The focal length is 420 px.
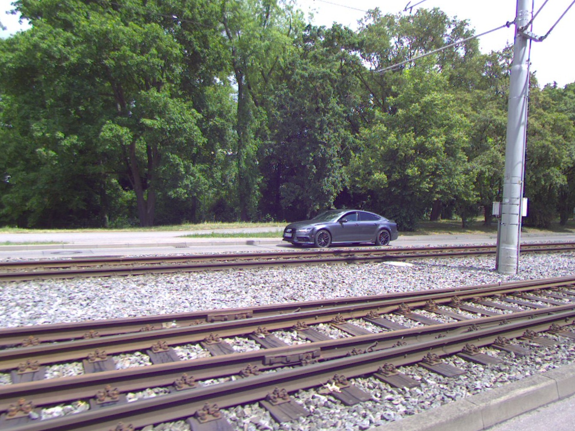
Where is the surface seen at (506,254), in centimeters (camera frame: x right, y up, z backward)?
(513, -87, -1003)

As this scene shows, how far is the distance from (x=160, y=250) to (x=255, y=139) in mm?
19636

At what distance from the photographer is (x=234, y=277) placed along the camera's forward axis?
8.12 meters

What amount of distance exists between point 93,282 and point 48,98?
53.5ft

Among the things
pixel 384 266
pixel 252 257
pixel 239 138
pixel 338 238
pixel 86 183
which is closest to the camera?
pixel 384 266

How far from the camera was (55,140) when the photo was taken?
19.6 metres

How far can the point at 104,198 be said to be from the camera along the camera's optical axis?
3771 centimetres

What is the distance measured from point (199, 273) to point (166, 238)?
23.3ft

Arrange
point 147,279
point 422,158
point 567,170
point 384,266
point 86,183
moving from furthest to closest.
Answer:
1. point 86,183
2. point 567,170
3. point 422,158
4. point 384,266
5. point 147,279

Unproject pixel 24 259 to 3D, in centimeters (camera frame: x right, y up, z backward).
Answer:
(-599, -95, -944)

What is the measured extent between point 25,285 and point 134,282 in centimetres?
170

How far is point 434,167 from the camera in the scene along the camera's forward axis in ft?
72.7

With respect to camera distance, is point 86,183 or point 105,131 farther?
point 86,183

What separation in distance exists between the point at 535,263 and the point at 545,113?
2048 centimetres

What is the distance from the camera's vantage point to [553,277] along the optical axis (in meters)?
8.76

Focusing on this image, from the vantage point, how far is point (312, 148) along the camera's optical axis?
28237 millimetres

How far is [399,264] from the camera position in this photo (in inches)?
415

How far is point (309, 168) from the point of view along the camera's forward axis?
29581mm

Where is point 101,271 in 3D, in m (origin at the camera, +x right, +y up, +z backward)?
(-3.69, -1.06, -8.27)

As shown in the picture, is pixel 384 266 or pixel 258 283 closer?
pixel 258 283

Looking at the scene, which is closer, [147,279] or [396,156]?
[147,279]

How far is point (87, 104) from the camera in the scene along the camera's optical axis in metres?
18.9

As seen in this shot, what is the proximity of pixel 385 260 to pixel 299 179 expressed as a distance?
20.6m
